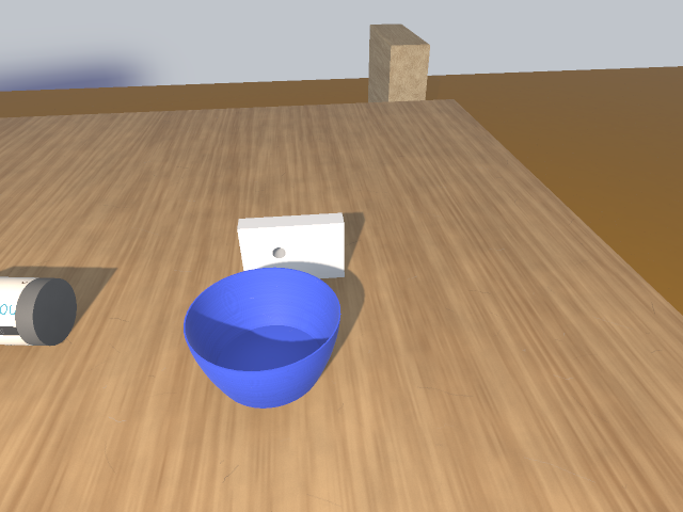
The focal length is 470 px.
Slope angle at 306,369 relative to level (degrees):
79
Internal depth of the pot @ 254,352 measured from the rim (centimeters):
5.5
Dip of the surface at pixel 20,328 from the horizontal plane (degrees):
76
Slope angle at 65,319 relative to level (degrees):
90
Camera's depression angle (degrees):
35
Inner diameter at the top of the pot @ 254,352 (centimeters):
11.9
